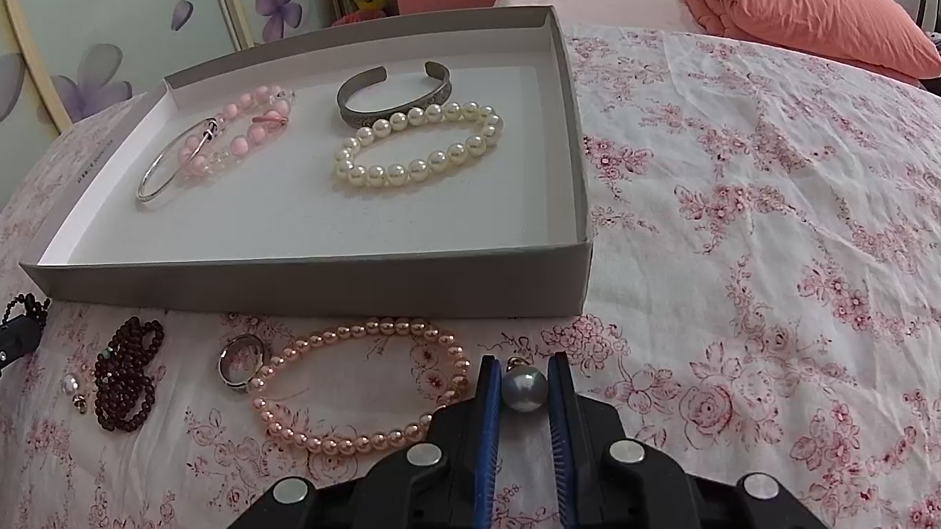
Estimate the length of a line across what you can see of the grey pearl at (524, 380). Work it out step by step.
Actual span ≈ 1.4 cm
Edge pixels: (523, 413), (526, 361)
Span in pixels = sqrt((526 - 523)^2 + (413 - 361)^2) = 52 px
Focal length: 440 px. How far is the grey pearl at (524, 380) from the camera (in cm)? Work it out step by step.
Distance = focal length * actual span / span in pixels = 440 * 1.4 / 52 = 11.8 cm
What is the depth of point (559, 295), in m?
0.129
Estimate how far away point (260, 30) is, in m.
1.267
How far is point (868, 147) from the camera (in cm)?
20.5
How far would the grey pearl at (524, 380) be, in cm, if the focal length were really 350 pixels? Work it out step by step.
Distance = focal length * actual span / span in pixels = 350 * 1.4 / 52 = 9.4 cm
